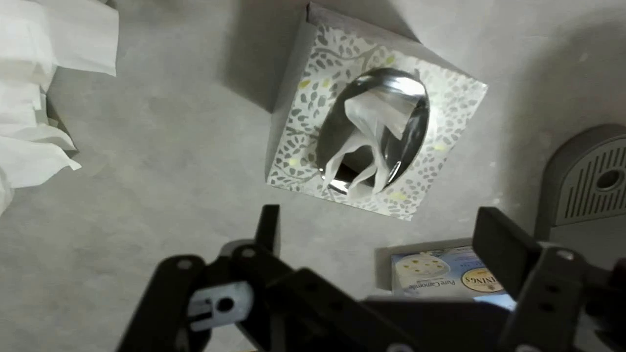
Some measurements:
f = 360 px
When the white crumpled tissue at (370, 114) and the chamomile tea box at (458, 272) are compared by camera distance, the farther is the chamomile tea box.
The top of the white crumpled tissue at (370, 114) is 15.8 centimetres above the countertop.
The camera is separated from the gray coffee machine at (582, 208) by 39.7 centimetres.
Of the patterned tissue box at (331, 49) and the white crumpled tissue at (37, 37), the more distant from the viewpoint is the white crumpled tissue.
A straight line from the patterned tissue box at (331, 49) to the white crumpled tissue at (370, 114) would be 4.3 centimetres long.
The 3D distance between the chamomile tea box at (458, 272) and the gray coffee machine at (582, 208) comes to 15.1 centimetres.
